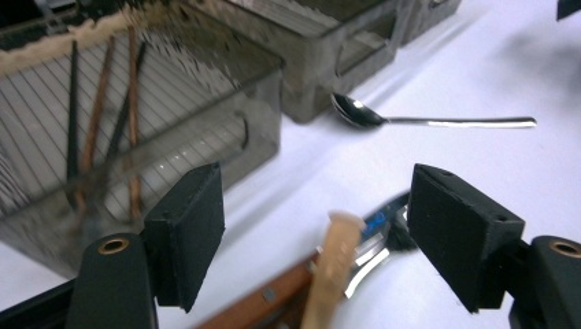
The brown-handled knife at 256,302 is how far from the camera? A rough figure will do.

About 15 cm from the camera.

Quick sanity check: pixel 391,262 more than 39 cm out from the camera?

No

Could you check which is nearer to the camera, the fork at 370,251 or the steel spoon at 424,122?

Closer: the fork

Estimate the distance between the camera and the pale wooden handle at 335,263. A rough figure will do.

I'd say 15 cm.

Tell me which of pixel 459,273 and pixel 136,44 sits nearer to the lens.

Pixel 459,273 is the nearer one.

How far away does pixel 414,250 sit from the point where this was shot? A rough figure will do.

Approximately 18 cm.

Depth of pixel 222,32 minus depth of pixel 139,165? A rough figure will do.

Pixel 222,32 is farther by 7 cm.

